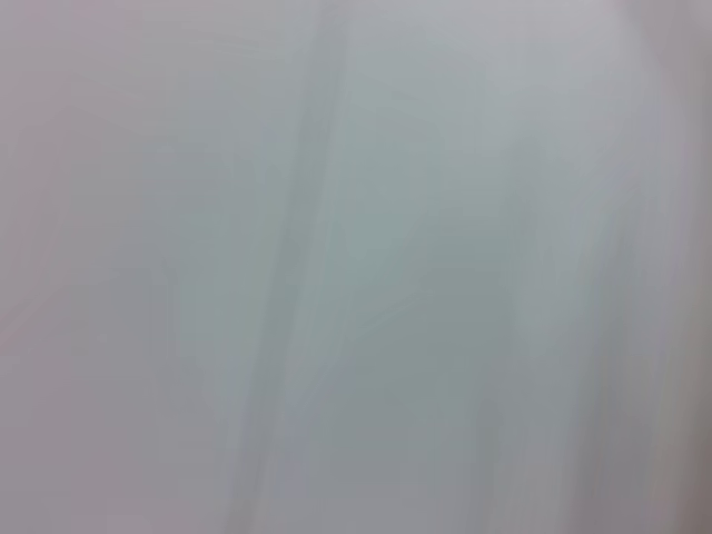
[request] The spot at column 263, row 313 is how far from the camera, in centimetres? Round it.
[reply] 54cm
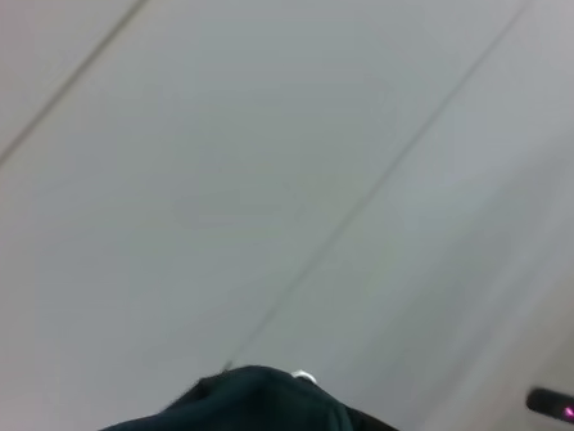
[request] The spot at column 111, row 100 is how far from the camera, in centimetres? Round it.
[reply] 51cm
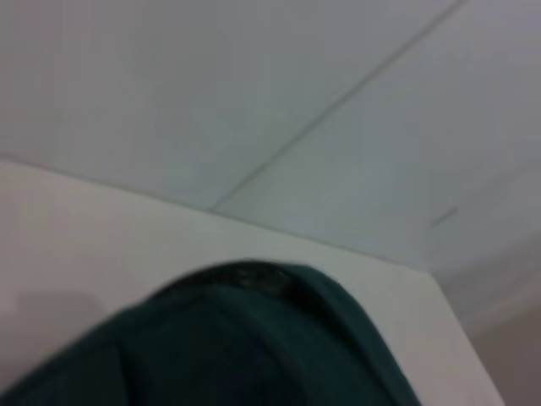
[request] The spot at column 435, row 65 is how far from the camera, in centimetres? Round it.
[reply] 46cm
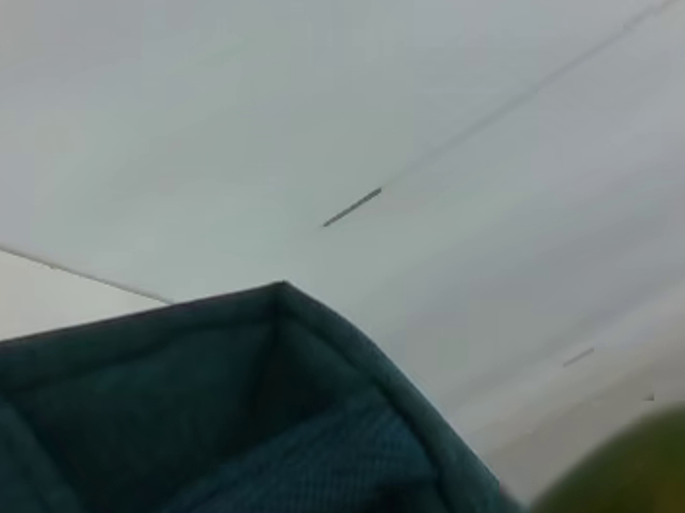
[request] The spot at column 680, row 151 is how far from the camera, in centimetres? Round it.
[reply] 91cm
